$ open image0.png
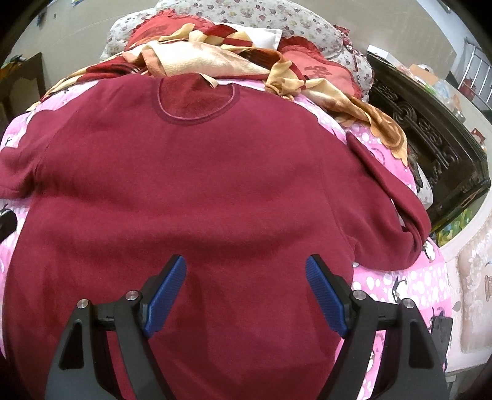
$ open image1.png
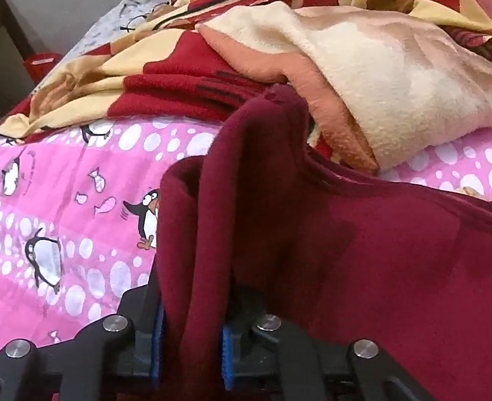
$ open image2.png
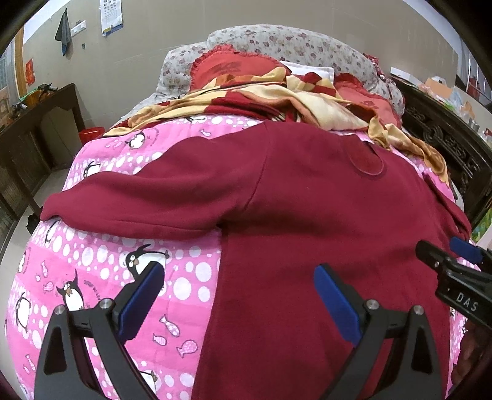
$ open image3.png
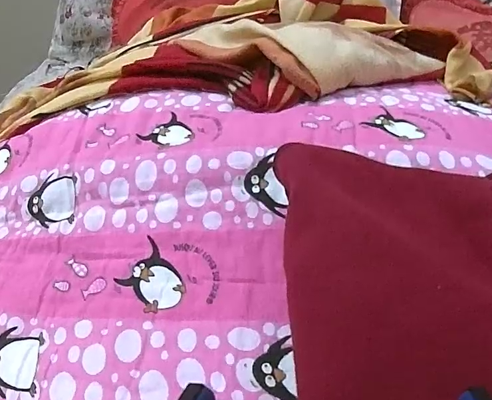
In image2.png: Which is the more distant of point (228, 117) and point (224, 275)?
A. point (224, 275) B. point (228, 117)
B

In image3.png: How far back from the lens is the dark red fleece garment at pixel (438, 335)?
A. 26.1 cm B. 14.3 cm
B

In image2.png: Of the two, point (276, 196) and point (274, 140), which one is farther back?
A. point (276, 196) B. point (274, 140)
B

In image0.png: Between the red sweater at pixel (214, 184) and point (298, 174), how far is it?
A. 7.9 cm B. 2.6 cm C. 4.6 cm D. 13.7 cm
A

